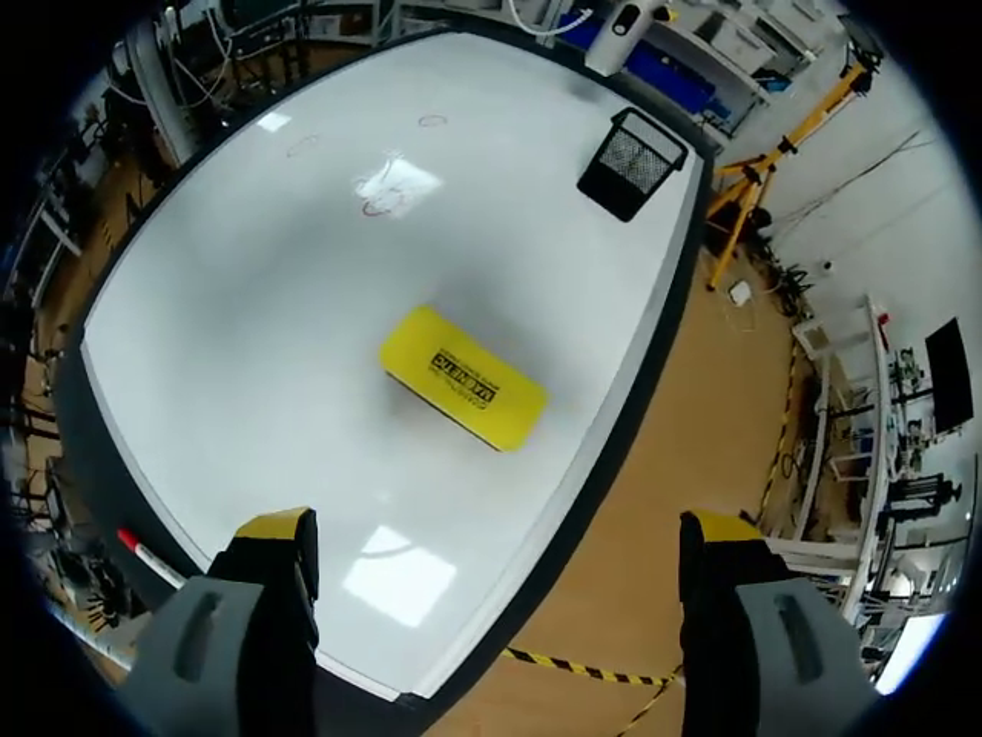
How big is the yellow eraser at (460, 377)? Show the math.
True span ~ 10.9 cm
Edge pixels: (395, 330), (532, 429)
Apparent span = sqrt((532 - 395)**2 + (429 - 330)**2) = 169 px
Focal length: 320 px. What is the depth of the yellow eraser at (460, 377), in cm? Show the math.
Distance = focal length * true span / apparent span = 320 * 10.9 / 169 = 20.6 cm
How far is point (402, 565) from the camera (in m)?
0.19
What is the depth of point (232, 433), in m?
0.18
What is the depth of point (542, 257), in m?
0.27
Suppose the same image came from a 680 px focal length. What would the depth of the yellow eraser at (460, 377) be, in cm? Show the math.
Distance = focal length * true span / apparent span = 680 * 10.9 / 169 = 43.9 cm
